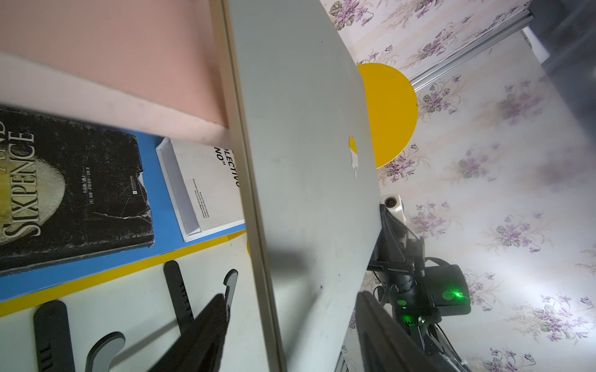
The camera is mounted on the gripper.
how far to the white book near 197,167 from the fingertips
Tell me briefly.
31.5 cm in a straight line.
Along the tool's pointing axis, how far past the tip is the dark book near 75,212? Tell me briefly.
12.2 cm.
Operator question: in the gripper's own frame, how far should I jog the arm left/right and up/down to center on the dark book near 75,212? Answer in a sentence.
The in-plane displacement from the gripper axis to the dark book near 75,212 amounts to 23.2 cm left and 3.7 cm down.
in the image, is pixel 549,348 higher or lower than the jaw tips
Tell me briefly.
Pixel 549,348 is lower in the image.
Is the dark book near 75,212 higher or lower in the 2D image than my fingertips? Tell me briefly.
In the 2D image, the dark book near 75,212 appears higher than the fingertips.
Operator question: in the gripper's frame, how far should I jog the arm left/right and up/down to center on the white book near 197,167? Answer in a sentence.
The gripper should go 16.4 cm left and 4.8 cm down.
